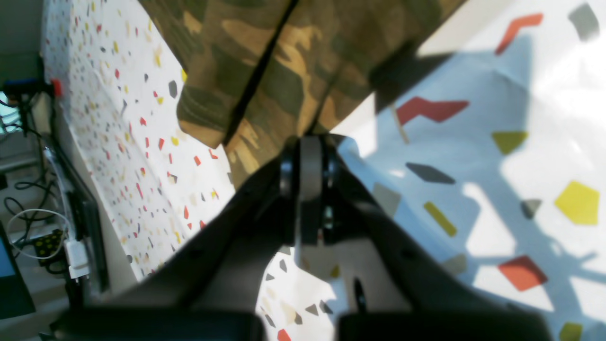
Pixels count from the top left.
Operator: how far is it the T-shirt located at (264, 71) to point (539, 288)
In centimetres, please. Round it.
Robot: 16cm
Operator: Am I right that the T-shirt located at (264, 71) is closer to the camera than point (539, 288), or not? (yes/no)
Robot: No
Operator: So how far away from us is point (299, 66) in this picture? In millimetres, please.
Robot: 130mm
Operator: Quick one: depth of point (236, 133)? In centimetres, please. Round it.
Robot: 18cm
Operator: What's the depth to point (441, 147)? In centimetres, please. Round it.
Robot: 10cm
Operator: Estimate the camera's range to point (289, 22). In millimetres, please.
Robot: 128mm
